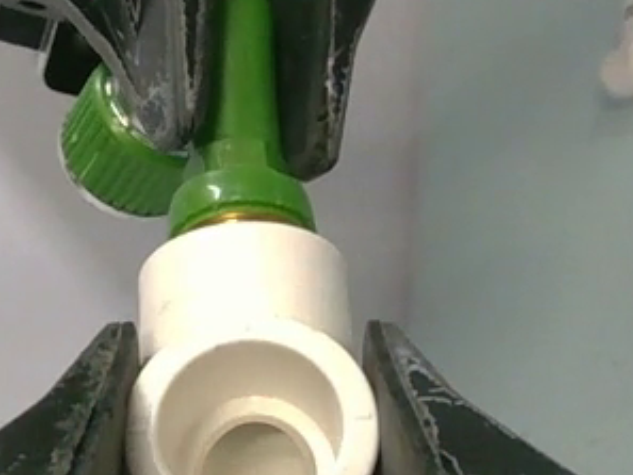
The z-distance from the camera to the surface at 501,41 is 30.3 inches.
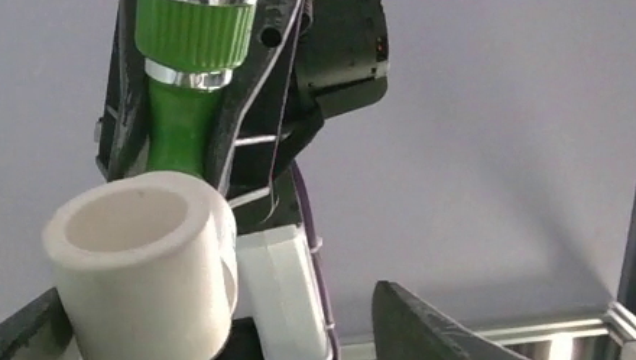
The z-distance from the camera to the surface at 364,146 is 31.8 inches.
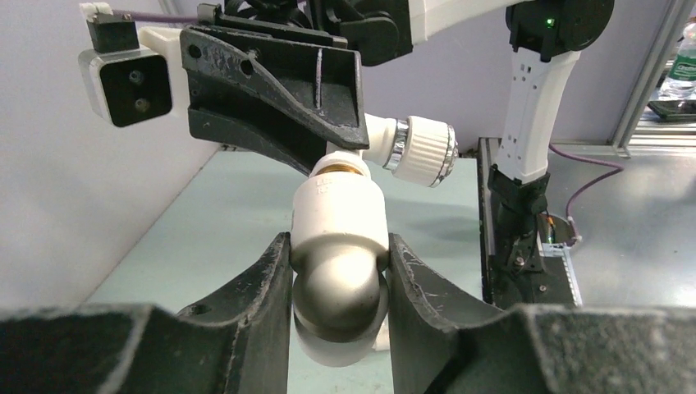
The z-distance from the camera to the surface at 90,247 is 26.5 inches.
